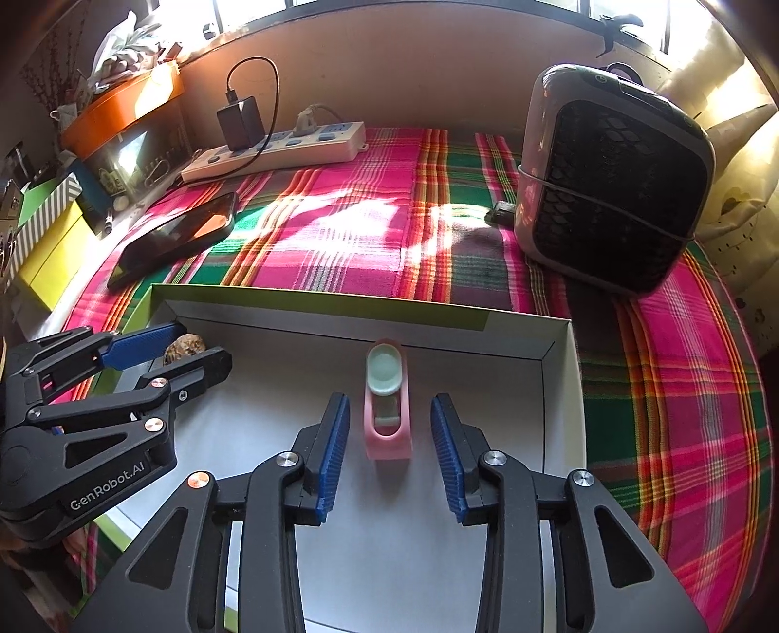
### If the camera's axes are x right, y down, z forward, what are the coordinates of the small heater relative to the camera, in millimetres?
(115, -78, 100)

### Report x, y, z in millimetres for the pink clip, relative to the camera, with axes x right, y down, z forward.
(0, 36, 112)

